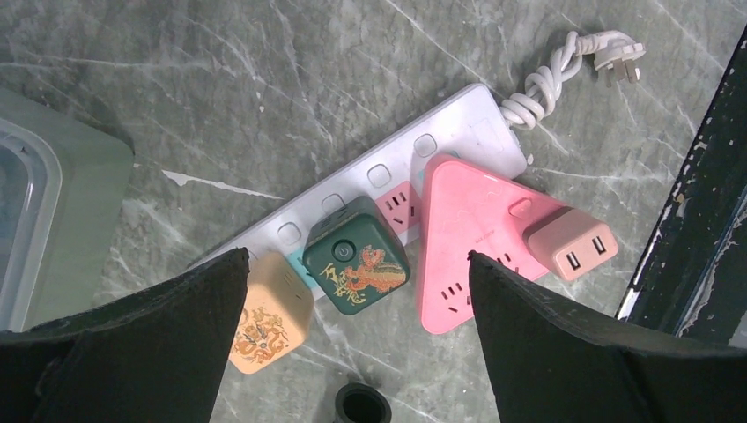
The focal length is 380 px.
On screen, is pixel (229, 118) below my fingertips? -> No
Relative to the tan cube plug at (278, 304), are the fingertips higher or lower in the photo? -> Higher
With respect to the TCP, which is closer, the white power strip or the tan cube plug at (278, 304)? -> The tan cube plug
